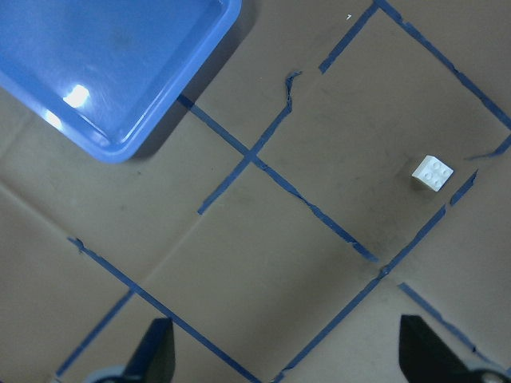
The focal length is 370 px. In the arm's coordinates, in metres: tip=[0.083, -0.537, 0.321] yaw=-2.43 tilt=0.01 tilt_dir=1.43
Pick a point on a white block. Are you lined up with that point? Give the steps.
White block: pixel (433, 173)
Going straight down, the gripper lands at: (268, 207)
Error right in the picture ≈ 0.199 m
Error up in the picture ≈ 0.041 m
Picture right, in the arm's axes = (cos(yaw), sin(yaw)) = (cos(-2.43), sin(-2.43)) = (-0.757, -0.653)
Picture up, in the arm's axes = (-sin(yaw), cos(yaw)) = (0.653, -0.757)
Move = error right * picture right + error up * picture up = 0.199 * (-0.757, -0.653) + 0.041 * (0.653, -0.757) = (-0.124, -0.161) m
Goal = tip + move = (0.083, -0.537) + (-0.124, -0.161) = (-0.041, -0.698) m
Distance to move = sqrt((-0.124)^2 + (-0.161)^2) = 0.203 m
Lined up (within 0.02 m)? 0.203 >= 0.02, so no
